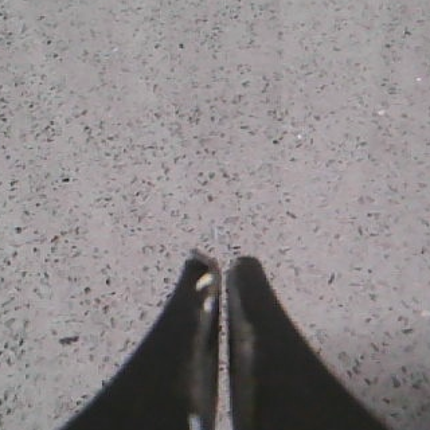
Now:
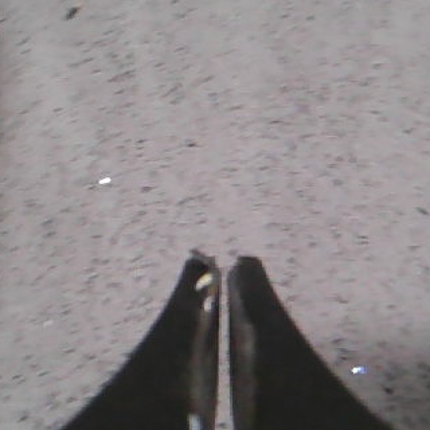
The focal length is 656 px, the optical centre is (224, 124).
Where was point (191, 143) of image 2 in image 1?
[66, 178]
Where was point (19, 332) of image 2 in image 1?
out of view
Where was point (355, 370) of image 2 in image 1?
hidden
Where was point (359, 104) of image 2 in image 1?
[232, 122]
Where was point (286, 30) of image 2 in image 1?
[160, 58]
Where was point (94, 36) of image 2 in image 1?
out of view
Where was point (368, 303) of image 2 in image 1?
hidden
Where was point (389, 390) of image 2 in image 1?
hidden
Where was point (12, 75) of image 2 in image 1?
out of view
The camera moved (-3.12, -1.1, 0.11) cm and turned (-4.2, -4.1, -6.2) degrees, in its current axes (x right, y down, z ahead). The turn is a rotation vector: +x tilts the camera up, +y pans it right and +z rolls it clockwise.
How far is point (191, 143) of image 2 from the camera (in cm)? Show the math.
In image 1: (66, 178)
Lens distortion: small
Corrected for the turn = (66, 178) rotated by (4.2, 4.1, 6.2) degrees = (113, 115)
Parallax in x = 113 - 191 = -78 px
Pixels from centre = 113 - 224 = -111 px
Depth = (focal length · move right - pixels from centre · move ahead) / parallax = (656 · (-3.12) - (-111) · 0.11) / (-78) = (-2046.72 - (-12.21)) / (-78) = -2034.51 / (-78) = 26.1 cm
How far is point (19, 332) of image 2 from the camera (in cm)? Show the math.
In image 1: out of view, so can't triangulate
Depth ≈ 21.8 cm
